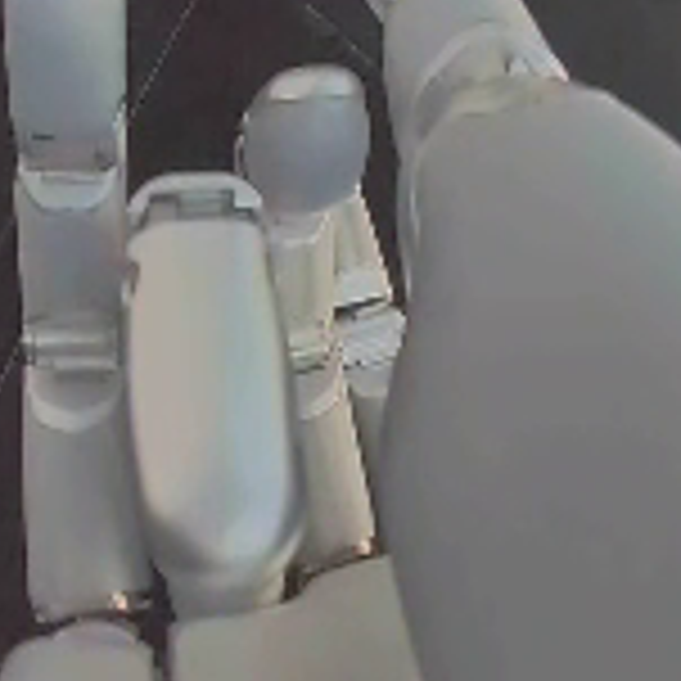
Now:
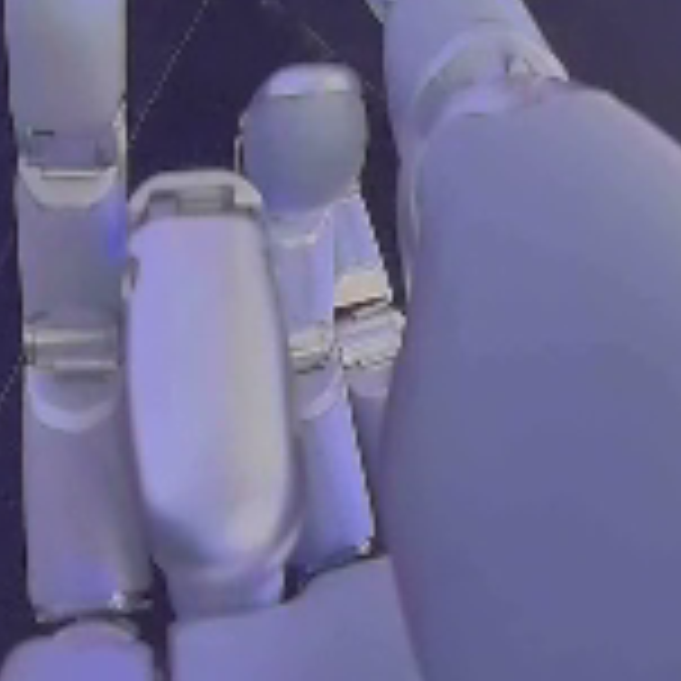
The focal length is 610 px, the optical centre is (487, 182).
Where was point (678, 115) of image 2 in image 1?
[677, 97]
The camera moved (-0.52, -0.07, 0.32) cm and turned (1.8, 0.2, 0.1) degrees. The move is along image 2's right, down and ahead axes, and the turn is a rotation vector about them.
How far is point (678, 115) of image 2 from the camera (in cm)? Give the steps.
Same point in image 1: (677, 97)
Lens distortion: too large to triangulate
Depth by eye ≈ 119.3 cm
